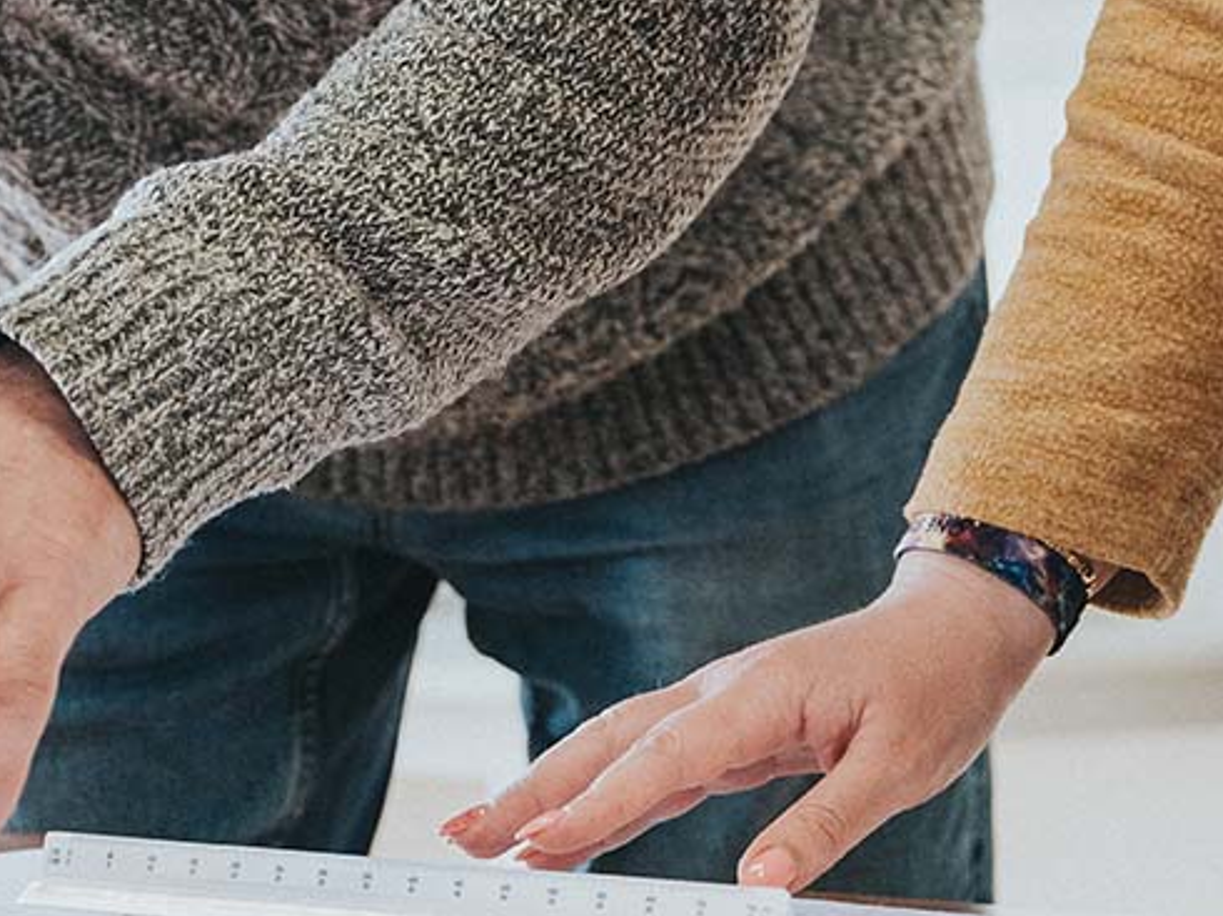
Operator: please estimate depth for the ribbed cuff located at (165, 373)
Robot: About 117.0 centimeters.
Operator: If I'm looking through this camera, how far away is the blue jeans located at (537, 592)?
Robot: 156.6 centimeters from the camera.
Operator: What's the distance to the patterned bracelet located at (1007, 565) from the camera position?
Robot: About 131.1 centimeters from the camera.
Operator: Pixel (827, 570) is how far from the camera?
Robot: 155.4 centimeters from the camera.
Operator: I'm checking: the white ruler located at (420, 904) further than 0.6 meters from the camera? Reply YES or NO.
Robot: YES
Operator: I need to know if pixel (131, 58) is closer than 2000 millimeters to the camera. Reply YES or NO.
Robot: YES
